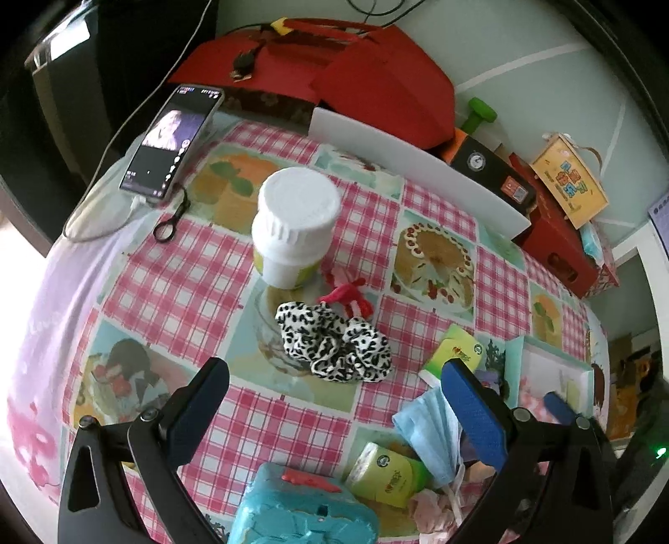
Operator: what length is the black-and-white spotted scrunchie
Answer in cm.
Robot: Roughly 9.9 cm.
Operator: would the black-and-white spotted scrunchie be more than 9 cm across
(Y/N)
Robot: N.
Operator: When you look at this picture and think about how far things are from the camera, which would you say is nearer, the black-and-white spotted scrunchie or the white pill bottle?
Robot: The white pill bottle.
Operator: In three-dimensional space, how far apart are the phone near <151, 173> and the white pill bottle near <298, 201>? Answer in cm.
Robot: Roughly 20.9 cm.
